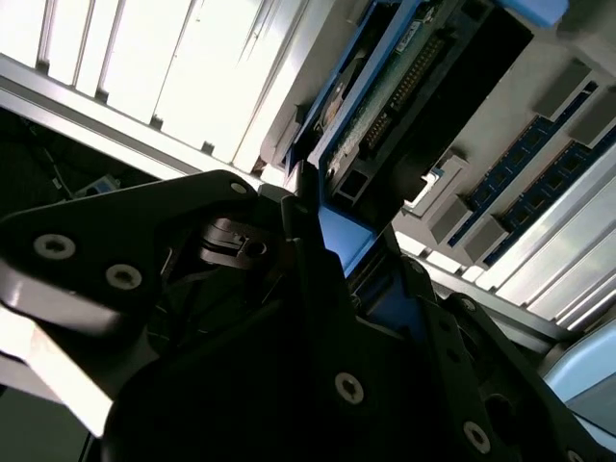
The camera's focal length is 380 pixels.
* **viewer distance to the disk at [385, 88]:** 12 centimetres.
* **the surface at [16, 143] depth (from camera):** 114 centimetres.
* **shallower of the surface at [380, 219] and the surface at [615, 118]:** The surface at [380, 219].
* **farthest of the surface at [383, 131] and the surface at [290, 14]:** The surface at [290, 14].
* **the surface at [533, 305] observed depth:** 36 centimetres.
